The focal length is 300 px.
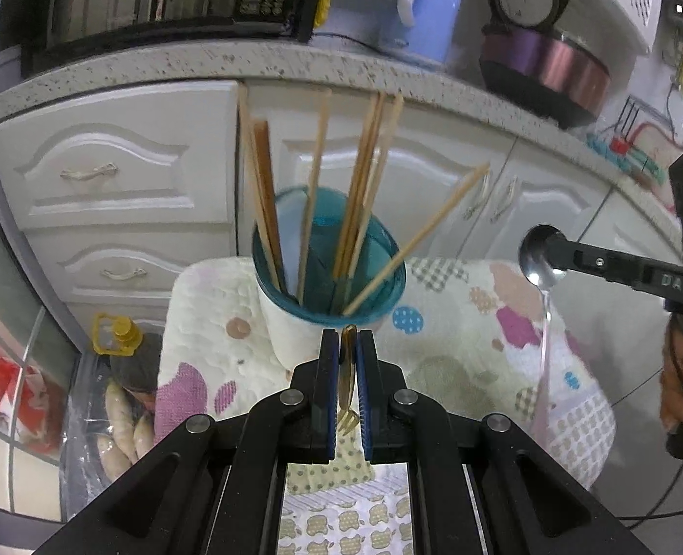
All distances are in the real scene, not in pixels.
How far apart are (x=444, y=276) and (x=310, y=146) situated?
265 mm

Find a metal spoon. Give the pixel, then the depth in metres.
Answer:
[537,256], 0.166 metres

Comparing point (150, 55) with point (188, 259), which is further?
point (188, 259)

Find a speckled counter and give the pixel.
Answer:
(202, 65)

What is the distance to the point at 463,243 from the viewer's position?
586mm

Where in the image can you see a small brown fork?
(347, 388)

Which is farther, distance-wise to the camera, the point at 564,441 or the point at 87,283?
the point at 87,283

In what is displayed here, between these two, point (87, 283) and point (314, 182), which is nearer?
point (314, 182)

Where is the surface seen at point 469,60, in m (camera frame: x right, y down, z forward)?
(0.376, -0.633, 0.654)

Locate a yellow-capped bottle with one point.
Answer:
(115,334)

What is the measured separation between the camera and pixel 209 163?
0.34m

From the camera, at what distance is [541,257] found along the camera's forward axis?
0.539 ft

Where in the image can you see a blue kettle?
(427,12)

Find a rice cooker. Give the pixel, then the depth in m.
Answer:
(544, 61), 0.401 m

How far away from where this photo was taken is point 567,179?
19.49 inches

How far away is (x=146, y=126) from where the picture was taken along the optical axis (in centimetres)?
28.1

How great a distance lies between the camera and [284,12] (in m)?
0.29

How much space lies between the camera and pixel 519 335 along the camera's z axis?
1.232 ft

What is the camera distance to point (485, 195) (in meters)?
0.49

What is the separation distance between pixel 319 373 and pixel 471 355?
0.975 ft

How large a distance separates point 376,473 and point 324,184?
1.230ft

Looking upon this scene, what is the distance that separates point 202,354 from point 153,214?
9.59 inches

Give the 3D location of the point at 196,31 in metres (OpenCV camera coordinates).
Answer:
(-0.218, -0.362, 0.295)
